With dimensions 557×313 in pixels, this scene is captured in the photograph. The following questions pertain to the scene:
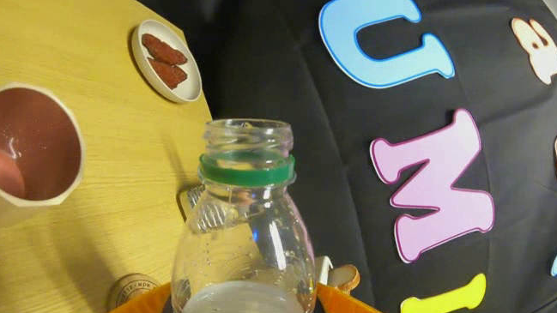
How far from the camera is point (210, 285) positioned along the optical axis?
0.285ft

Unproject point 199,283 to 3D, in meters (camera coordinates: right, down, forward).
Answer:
(-0.027, 0.052, 0.088)

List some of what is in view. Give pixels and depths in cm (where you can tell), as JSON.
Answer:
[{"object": "bottle", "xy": [243, 260], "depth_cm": 8.7}, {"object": "cup", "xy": [21, 153]}]

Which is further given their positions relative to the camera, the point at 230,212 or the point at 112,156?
the point at 112,156

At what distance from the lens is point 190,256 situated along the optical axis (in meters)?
0.091

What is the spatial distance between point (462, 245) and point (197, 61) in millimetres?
887

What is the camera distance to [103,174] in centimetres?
27.6

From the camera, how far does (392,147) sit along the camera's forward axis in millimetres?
592

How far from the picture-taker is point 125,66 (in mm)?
402

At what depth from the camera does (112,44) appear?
383mm

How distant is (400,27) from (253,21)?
37.6 centimetres

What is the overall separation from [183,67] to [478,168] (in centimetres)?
74.3

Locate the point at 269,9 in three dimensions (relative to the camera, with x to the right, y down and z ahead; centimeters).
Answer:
(-1.1, -44.6, 65.0)

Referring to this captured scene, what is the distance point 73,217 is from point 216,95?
53.8 centimetres

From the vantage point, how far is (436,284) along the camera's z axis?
57.4cm

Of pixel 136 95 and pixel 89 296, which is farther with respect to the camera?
pixel 136 95

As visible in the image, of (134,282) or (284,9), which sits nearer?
(134,282)

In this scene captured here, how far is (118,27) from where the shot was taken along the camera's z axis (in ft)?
1.382
